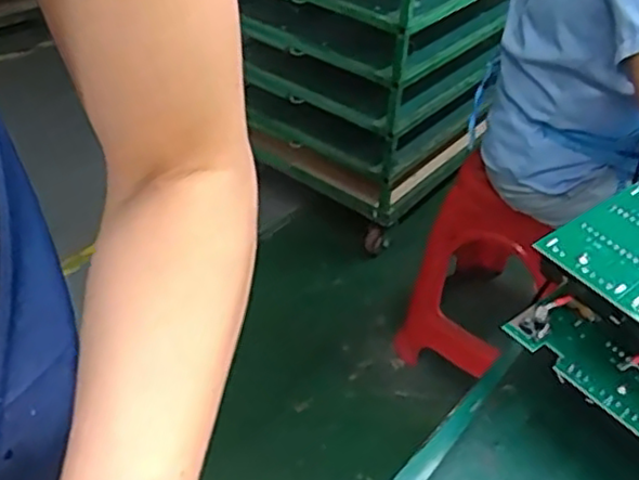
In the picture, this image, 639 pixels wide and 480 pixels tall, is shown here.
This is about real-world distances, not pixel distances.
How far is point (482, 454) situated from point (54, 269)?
329mm

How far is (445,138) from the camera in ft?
5.765

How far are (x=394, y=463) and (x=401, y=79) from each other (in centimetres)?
77.8

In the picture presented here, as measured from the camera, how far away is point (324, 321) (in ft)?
5.212

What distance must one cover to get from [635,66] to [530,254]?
19.53 inches

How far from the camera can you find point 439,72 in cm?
176.7

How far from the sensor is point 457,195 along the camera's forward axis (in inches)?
51.85

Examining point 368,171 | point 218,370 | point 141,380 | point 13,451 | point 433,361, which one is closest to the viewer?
point 141,380

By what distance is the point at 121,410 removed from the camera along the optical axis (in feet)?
0.940

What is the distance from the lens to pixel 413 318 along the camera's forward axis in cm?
146.7

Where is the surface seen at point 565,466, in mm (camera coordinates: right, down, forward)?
(161, 147, 466)

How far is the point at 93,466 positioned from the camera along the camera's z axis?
281 millimetres

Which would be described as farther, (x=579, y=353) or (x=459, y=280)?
(x=459, y=280)

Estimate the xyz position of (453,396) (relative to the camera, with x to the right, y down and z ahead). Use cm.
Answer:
(27.7, 31.9, 147.8)

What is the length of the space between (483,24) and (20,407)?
1.503 meters

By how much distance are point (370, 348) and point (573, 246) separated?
1.139 meters

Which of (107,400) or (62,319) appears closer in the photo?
(107,400)

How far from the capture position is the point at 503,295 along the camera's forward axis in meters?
1.672

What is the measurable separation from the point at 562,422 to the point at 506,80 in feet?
2.255

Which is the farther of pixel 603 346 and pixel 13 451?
pixel 13 451

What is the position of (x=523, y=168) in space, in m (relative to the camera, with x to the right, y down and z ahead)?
(0.325, -0.114, 1.114)

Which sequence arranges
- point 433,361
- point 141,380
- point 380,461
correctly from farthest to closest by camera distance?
1. point 433,361
2. point 380,461
3. point 141,380

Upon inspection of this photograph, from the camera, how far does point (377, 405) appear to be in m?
1.467
